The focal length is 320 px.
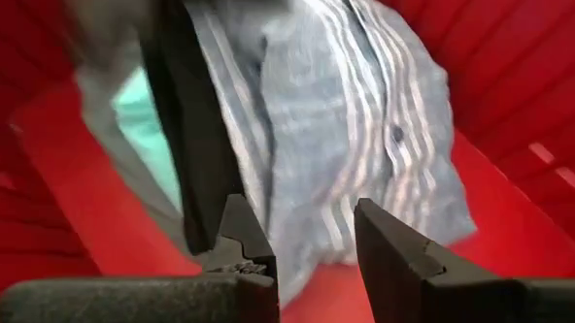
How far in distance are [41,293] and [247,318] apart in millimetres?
25

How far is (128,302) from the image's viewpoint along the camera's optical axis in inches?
1.41

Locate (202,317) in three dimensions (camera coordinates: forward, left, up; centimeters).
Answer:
(3.6, 1.0, -1.8)

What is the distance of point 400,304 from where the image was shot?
0.233ft

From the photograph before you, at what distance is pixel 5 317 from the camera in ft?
0.12

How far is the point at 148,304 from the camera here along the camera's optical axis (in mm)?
36

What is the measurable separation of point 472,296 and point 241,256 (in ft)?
0.14

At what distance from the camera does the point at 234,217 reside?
8.6 centimetres

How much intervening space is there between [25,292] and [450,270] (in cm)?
6.6

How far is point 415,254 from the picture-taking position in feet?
0.22

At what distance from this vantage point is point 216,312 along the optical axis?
1.42 inches

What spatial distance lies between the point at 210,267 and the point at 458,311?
45mm

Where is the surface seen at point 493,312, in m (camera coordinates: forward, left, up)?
(0.042, -0.028, -0.021)

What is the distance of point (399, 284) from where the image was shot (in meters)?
0.07

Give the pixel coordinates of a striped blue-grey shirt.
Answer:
[344,111]
